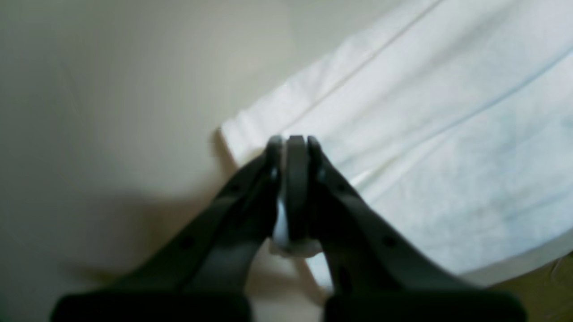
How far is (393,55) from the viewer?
0.435 feet

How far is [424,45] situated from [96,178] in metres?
0.261

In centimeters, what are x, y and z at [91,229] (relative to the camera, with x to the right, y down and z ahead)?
(-18.4, 6.1, 22.2)

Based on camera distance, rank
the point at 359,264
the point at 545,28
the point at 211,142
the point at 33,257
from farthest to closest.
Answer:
the point at 33,257 → the point at 211,142 → the point at 545,28 → the point at 359,264

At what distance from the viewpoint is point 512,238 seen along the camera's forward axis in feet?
0.471

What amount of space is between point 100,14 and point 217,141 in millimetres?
119

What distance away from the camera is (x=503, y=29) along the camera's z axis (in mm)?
118

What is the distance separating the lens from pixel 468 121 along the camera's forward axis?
13.3cm

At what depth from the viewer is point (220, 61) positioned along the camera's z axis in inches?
6.15

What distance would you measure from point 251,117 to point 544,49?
0.159 metres

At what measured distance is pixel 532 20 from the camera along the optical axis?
0.113 meters

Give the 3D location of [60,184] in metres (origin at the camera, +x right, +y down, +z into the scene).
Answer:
(-0.206, 0.019, 0.215)

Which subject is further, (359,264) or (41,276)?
(41,276)

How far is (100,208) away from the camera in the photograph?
214mm

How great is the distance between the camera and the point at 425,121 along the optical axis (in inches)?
5.42

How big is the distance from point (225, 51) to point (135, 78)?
0.242 feet

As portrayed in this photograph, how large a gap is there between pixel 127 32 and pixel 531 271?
303mm

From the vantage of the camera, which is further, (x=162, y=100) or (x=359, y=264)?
(x=162, y=100)

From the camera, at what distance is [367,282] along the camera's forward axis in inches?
2.51

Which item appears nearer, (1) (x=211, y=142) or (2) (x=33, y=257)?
(1) (x=211, y=142)

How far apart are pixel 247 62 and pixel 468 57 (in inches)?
4.84

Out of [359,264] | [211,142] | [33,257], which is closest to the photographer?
[359,264]

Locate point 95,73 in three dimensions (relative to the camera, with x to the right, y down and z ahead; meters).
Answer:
(-0.146, -0.067, 0.179)
